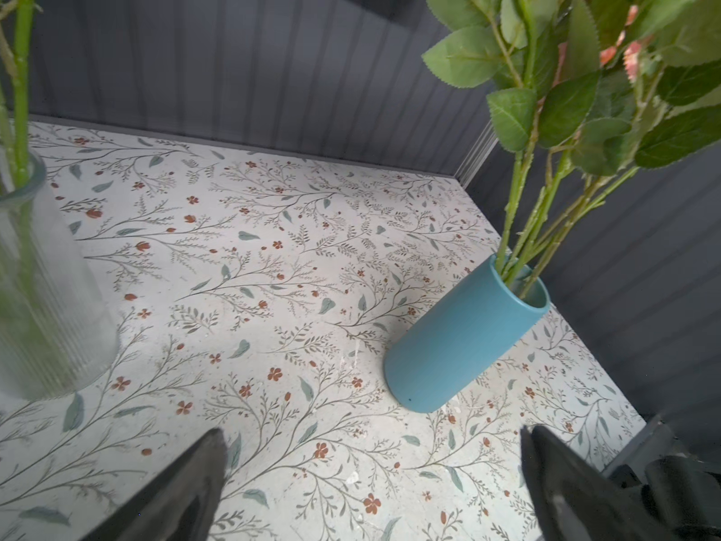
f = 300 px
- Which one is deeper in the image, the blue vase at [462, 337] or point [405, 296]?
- Point [405, 296] is further away.
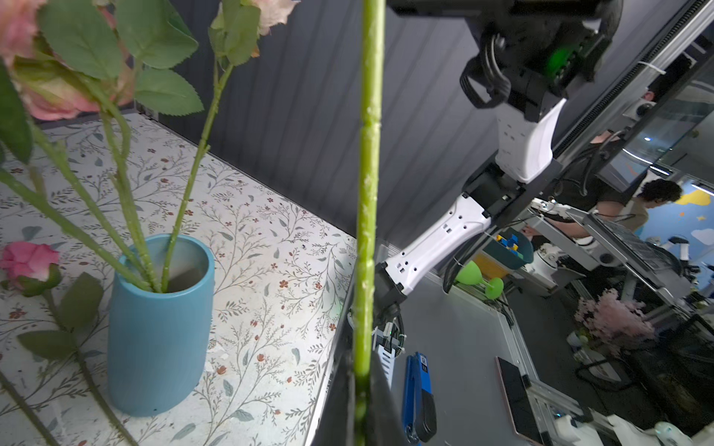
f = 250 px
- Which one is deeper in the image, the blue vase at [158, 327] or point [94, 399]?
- Point [94, 399] is further away.
